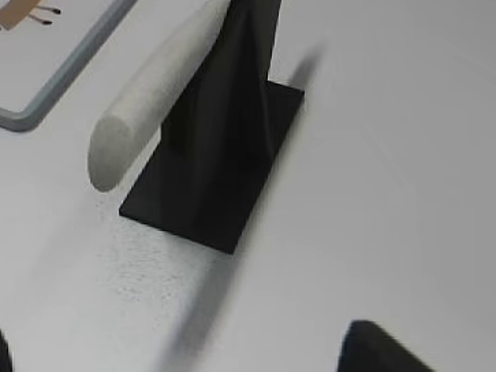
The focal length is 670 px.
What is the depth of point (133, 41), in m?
0.53
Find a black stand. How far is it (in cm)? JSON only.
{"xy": [217, 155], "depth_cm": 41.2}
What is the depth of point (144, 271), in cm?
40.6
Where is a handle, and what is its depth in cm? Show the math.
Pixel: (156, 82)
Edge pixels: (138, 72), (175, 99)
Apparent size = √((175 - 138)² + (99 - 72)²) = 46 px
True size ≈ 2.1 cm
Distance = focal length · true size / apparent size = 670 · 2.1 / 46 = 30.6 cm
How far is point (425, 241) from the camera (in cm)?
42.4
